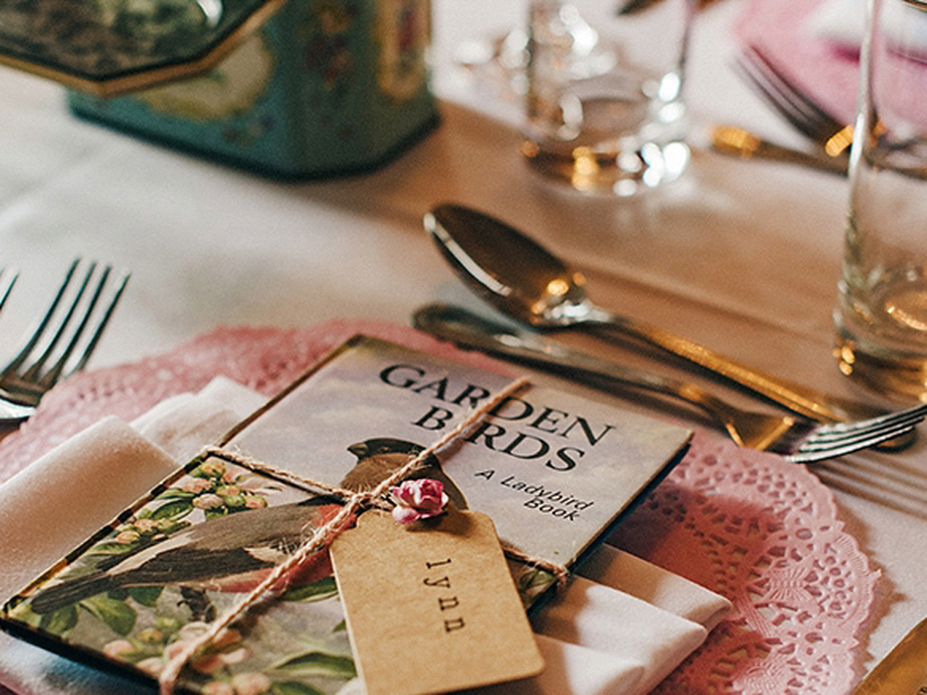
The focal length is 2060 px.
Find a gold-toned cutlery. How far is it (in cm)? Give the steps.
Pixel: (675, 389)
Edges: (413, 318), (899, 437)
Span in the image = sqrt((899 - 413)^2 + (437 - 318)^2) = 500 px
Real span: about 15.5 cm
Distance from the camera = focal length * real span / span in the image = 2060 * 15.5 / 500 = 63.9 cm
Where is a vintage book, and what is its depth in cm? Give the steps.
Pixel: (265, 518)
Edges: (56, 651), (642, 408)
Span in the image = sqrt((642 - 56)^2 + (651 - 408)^2) = 634 px
Real span: about 16.5 cm
Distance from the camera = focal length * real span / span in the image = 2060 * 16.5 / 634 = 53.6 cm
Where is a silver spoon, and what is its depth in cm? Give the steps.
Pixel: (572, 307)
Edges: (426, 227), (886, 446)
Span in the image = sqrt((886 - 426)^2 + (446 - 227)^2) = 509 px
Real span: about 17.3 cm
Distance from the camera = focal length * real span / span in the image = 2060 * 17.3 / 509 = 70.0 cm
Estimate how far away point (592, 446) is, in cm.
56.1
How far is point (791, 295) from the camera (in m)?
0.71
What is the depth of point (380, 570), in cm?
51.4
